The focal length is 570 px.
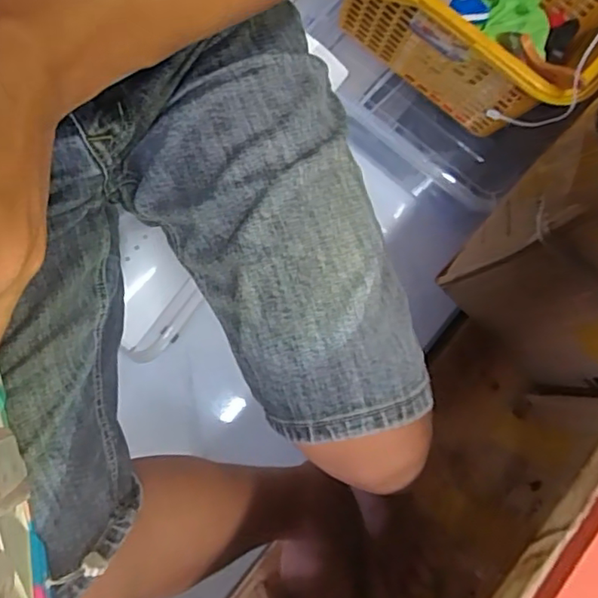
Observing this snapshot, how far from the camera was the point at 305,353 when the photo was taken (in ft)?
1.183

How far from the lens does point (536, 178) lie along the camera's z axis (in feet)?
2.285

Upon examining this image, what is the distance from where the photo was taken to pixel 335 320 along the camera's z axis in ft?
1.185

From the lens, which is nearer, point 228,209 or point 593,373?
point 228,209

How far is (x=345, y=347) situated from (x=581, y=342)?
0.501m

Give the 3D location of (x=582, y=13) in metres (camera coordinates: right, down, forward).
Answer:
(0.383, -0.402, 0.823)

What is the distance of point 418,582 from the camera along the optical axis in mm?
773

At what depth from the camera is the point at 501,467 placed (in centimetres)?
82.4

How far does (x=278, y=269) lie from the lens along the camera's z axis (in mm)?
367

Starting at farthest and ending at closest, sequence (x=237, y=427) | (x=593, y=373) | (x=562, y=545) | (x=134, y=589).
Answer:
(x=237, y=427) > (x=593, y=373) > (x=134, y=589) > (x=562, y=545)

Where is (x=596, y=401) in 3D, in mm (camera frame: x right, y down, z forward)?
(320, 106, 713)

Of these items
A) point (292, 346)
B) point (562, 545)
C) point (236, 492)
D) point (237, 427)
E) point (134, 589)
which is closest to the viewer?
point (562, 545)

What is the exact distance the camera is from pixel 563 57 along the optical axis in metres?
0.791

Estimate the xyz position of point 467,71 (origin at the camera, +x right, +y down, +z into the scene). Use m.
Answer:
(0.216, -0.308, 0.775)

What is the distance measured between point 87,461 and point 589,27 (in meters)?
0.837

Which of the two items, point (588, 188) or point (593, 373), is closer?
point (588, 188)

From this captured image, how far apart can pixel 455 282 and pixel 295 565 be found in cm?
42.6

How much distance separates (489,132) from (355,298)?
59.8cm

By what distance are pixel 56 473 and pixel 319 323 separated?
212 millimetres

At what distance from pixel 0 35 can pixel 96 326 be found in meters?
0.320

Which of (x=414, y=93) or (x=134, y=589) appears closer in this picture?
(x=134, y=589)

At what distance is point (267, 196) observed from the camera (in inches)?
14.41

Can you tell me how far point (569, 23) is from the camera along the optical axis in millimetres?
808
